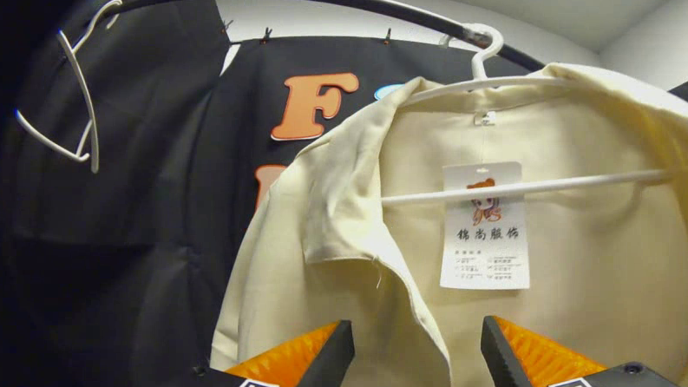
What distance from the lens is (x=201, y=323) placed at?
2.515 feet

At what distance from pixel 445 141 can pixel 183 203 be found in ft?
3.03

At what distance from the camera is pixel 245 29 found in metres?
1.27

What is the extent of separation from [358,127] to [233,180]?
805 mm

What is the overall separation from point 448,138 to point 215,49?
1.22m

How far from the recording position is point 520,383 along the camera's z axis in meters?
0.06

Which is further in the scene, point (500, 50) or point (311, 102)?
point (311, 102)

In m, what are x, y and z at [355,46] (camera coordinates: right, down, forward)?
(0.006, -0.662, 0.971)

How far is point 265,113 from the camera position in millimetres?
941

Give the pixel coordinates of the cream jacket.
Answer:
[584,246]

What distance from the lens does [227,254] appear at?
33.59 inches

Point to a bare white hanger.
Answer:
(76, 115)

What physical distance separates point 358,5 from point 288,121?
29.49 inches

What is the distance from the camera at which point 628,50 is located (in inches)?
36.78

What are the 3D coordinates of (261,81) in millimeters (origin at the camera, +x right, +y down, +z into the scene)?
(-355, -493, 995)

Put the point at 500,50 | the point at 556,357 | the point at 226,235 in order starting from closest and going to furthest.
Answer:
the point at 556,357 < the point at 500,50 < the point at 226,235

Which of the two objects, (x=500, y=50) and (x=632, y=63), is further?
(x=632, y=63)

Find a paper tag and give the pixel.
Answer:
[485, 228]

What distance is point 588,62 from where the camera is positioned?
1.30m

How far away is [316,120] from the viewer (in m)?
0.89
